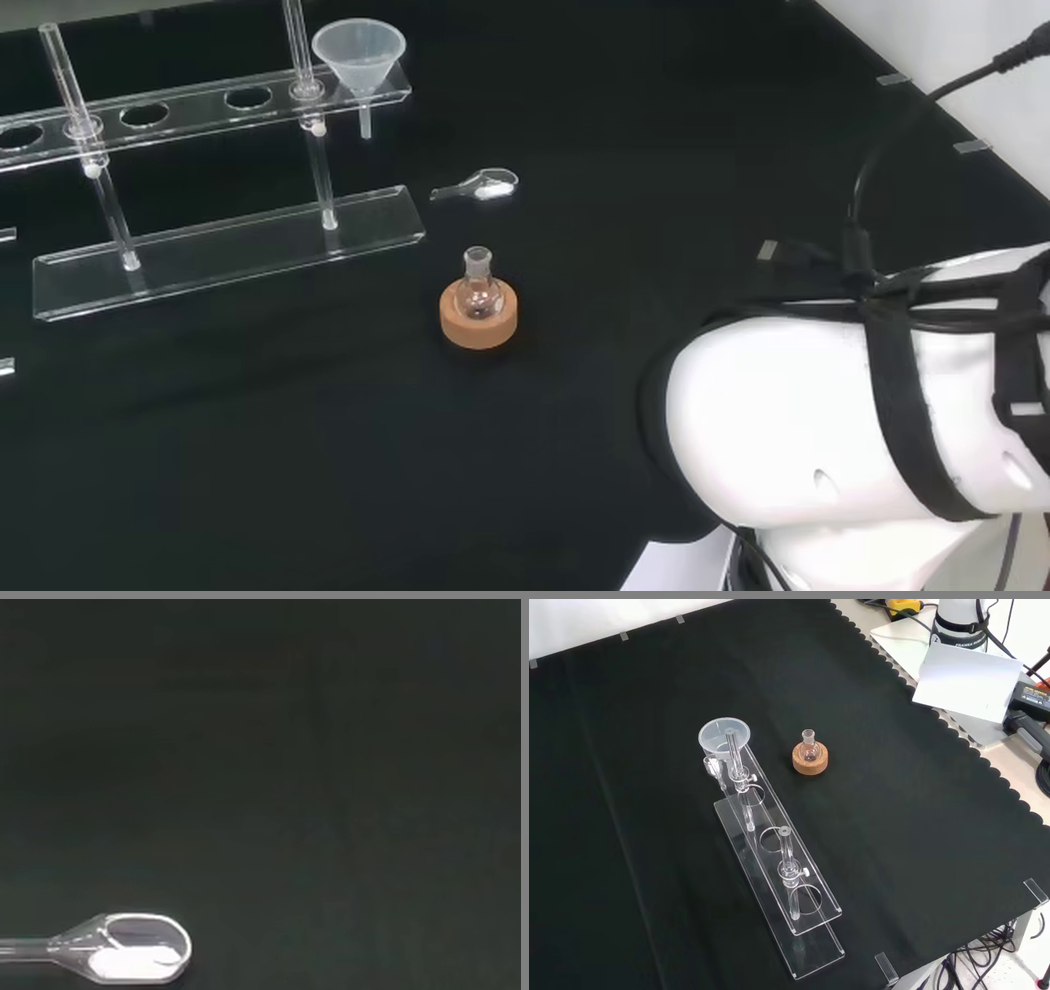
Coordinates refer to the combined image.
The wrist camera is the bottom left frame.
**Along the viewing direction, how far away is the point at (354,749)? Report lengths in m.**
Roughly 0.735 metres.

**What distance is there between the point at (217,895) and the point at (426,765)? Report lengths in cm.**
Roughly 17.0 centimetres.

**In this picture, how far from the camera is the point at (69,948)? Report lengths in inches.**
Roughly 23.4 inches.

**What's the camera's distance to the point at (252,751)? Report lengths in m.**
Roughly 0.726 metres.

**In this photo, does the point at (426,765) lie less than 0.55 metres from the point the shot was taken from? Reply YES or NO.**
NO.

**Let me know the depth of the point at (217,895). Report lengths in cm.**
Roughly 63.9 centimetres.

